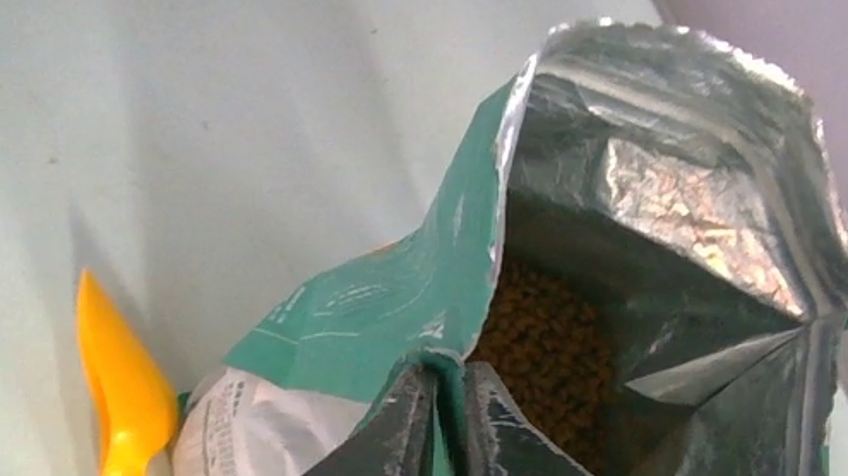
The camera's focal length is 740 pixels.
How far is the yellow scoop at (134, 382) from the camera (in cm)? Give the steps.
Real size ~ 4.3 cm
Opposite edges: (91, 390), (165, 378)
Size in the image = sqrt((165 - 91)**2 + (390 - 378)**2) = 75 px
Distance = focal length * real size / size in the image = 740 * 4.3 / 75 = 42.4 cm
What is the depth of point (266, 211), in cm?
53.2
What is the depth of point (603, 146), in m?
0.203
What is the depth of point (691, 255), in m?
0.213
